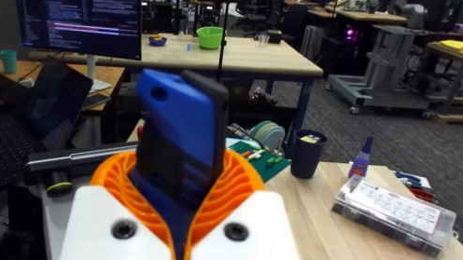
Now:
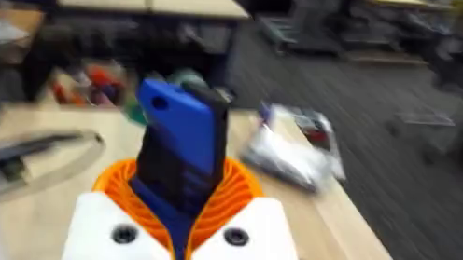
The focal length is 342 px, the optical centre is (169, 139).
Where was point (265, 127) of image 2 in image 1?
[357, 174]
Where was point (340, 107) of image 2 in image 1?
[431, 168]
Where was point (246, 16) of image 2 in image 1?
[316, 70]
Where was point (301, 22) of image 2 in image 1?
[375, 79]
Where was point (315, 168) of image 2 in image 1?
[426, 221]
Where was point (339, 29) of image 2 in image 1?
[422, 87]
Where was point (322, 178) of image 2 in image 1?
[436, 233]
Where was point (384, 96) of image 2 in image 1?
out of view
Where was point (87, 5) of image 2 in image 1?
[163, 61]
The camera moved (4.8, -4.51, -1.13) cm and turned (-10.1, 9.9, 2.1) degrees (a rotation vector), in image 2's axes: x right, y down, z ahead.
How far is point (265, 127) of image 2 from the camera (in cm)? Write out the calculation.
Same point in image 1: (357, 174)
Lens distortion: small
Corrected for the turn = (357, 174) rotated by (10.1, -9.9, -2.1) degrees = (286, 108)
Parallax in x = 286 - 265 = 21 px
Pixels from centre = 286 - 169 = 117 px
Depth = (focal length * move right - pixels from centre * move ahead) / parallax = (342 * 4.8 - 117 * (-1.13)) / 21 = (1641.6 - (-132.21)) / 21 = 1773.81 / 21 = 84.5 cm
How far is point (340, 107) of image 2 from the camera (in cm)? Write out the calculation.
Same point in image 1: (431, 168)
Lens distortion: small
Corrected for the turn = (431, 168) rotated by (10.1, -9.9, -2.1) degrees = (348, 100)
Parallax in x = 348 - 340 = 8 px, too small to triangulate
Estimated depth ≈ 224.4 cm
